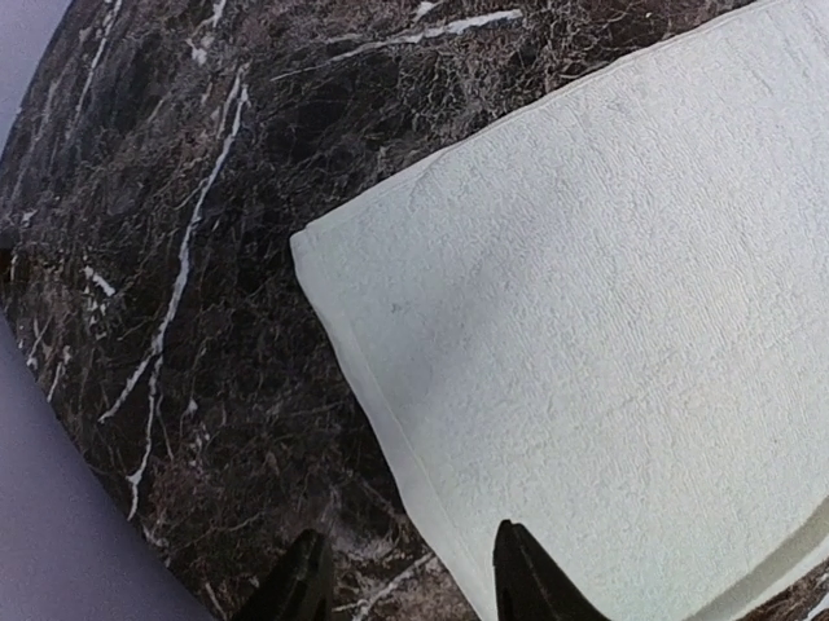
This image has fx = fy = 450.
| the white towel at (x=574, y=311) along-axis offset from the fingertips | 0.076 m. |
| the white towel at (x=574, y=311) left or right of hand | Right. |
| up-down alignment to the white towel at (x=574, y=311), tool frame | 0.026 m up. |
